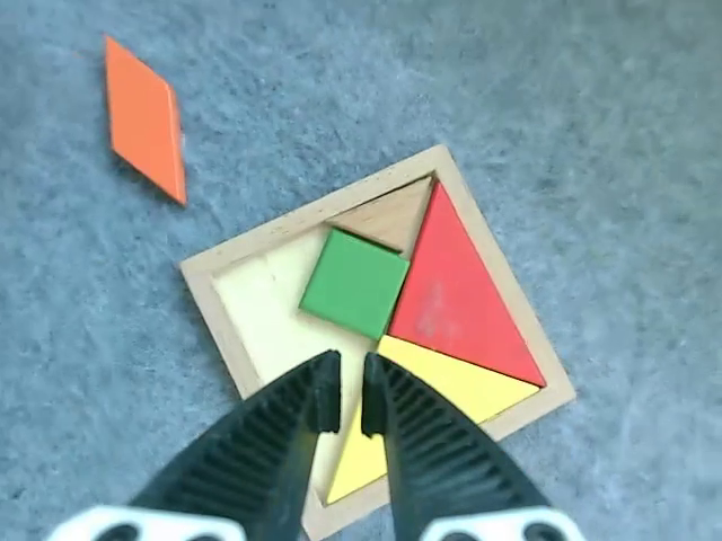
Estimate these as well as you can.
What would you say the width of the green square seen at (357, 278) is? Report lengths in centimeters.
about 3.4 cm
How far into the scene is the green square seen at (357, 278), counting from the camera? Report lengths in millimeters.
about 203 mm
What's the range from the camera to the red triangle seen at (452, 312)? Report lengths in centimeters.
about 20.5 cm
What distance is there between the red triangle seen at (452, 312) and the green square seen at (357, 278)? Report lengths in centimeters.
about 4.1 cm
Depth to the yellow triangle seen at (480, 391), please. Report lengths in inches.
about 8.0 in
